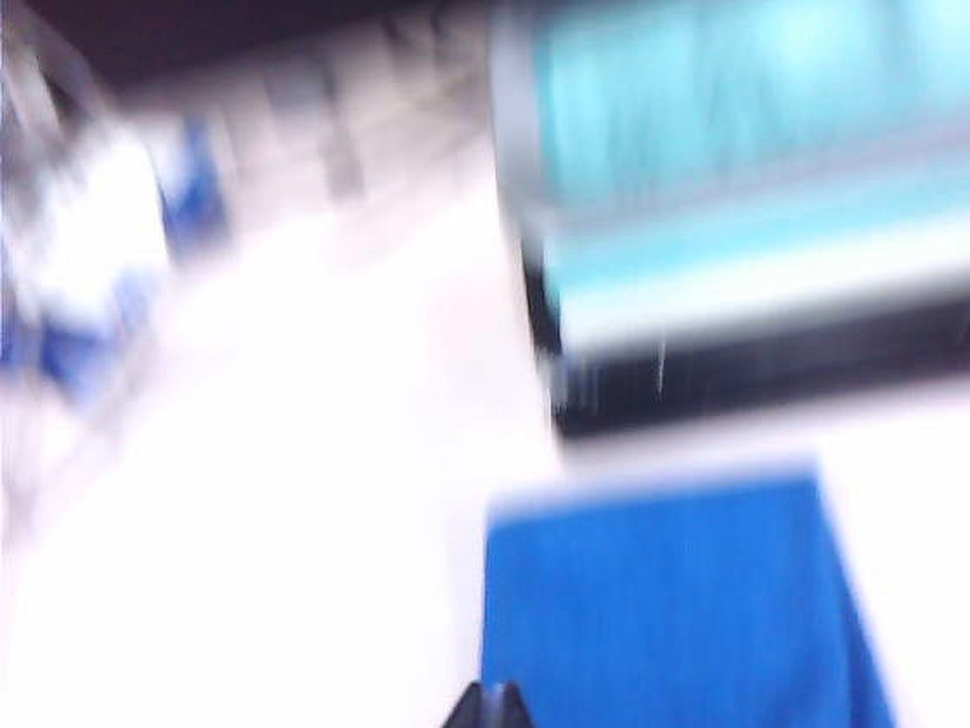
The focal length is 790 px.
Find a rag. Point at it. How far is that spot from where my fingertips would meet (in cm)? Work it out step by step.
Where the fingertips would meet: pixel (490, 692), depth ≈ 9.6 cm
Rag: pixel (667, 650), depth ≈ 34.3 cm
Forward = object depth - fingertip depth = 34.3 - 9.6 = 24.7 cm
Right of the fingertips ≈ 5.4 cm
Down from the fingertips ≈ 7.8 cm
Total distance = √(forward² + right² + down²) = √(24.7² + 5.4² + 7.8²) = 26.5 cm
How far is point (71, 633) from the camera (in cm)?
42.9
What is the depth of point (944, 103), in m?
0.317
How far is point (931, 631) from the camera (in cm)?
33.4
